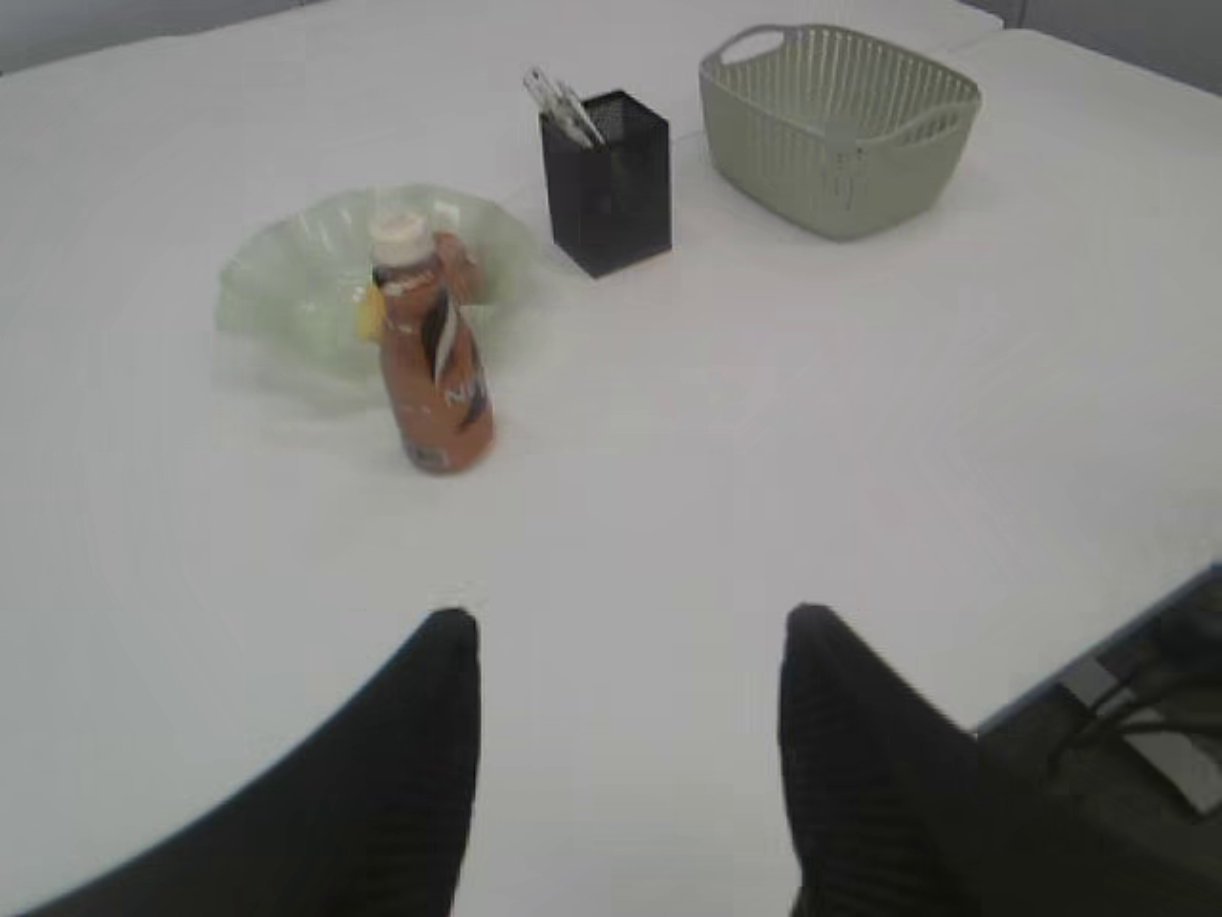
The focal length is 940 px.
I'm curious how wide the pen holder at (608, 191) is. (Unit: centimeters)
9
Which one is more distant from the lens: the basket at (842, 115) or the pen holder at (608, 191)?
basket
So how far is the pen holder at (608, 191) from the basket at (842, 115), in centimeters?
29
